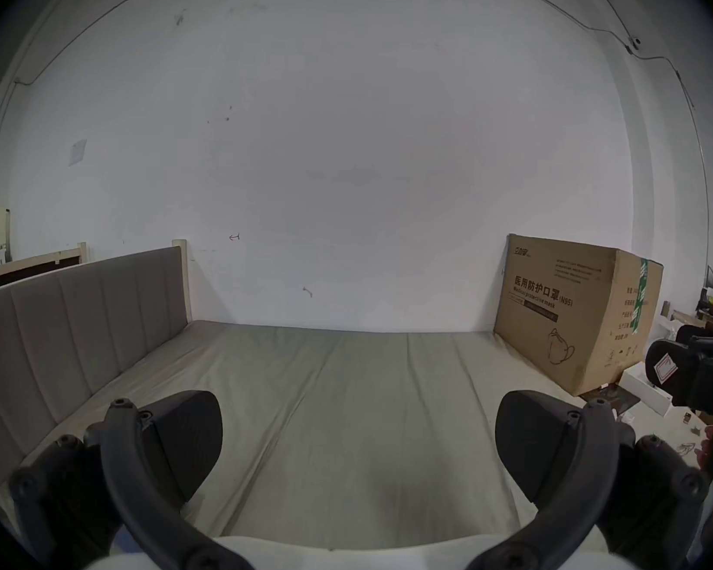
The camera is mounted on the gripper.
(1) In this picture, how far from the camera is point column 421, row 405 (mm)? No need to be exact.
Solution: 604
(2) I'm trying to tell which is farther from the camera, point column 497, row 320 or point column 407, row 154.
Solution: point column 497, row 320
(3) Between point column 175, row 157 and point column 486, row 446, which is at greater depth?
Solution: point column 175, row 157
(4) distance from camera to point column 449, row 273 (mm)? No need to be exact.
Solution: 1066
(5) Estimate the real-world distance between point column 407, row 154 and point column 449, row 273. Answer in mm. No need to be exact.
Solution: 556
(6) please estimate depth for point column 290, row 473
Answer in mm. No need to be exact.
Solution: 371
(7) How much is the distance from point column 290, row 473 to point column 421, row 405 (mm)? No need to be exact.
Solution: 382
